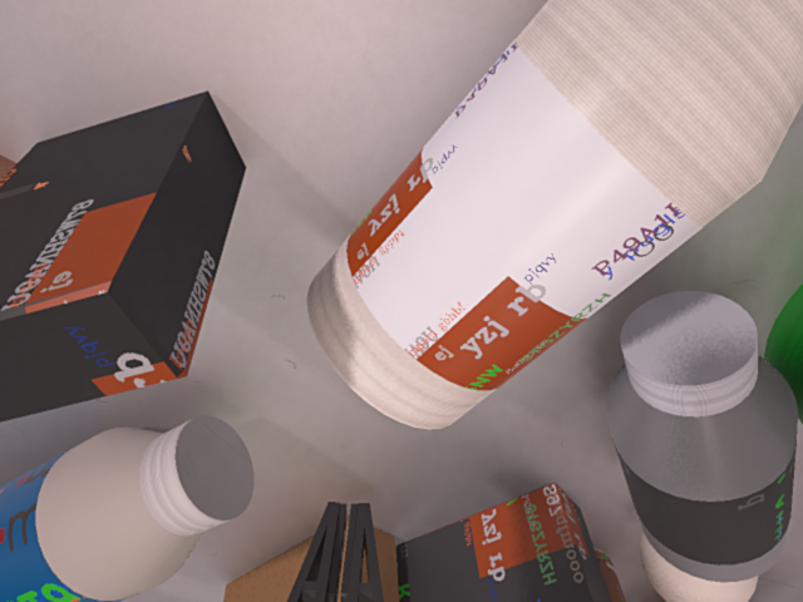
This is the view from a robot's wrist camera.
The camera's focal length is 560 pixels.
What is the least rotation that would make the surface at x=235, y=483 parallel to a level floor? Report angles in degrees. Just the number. 90
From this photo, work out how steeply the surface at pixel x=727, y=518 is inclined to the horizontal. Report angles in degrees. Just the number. 10
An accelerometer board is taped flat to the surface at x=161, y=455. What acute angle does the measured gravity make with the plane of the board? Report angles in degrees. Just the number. 8
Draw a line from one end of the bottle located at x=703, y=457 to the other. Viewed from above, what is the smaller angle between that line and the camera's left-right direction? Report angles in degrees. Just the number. 66
